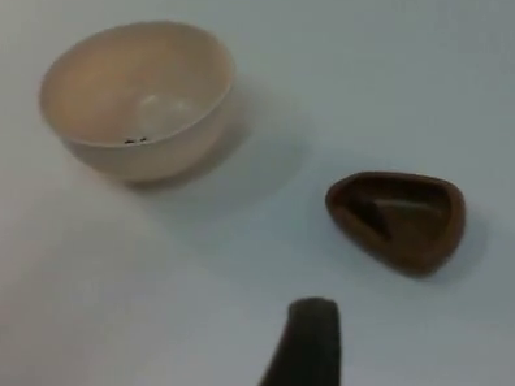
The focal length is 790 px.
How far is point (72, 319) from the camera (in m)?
0.514
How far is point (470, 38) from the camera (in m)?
0.697
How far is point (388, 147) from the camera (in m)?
0.606
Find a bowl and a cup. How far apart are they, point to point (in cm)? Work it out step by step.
Bowl: at (135, 96), depth: about 65.0 cm
Cup: at (396, 220), depth: about 53.8 cm
Difference in the image plane: about 21.8 cm
Depth difference = 65.0 - 53.8 = 11.2 cm
Straight-line distance = sqrt(difference in the image plane^2 + depth difference^2) = sqrt(21.8^2 + 11.2^2) = 24.5 cm
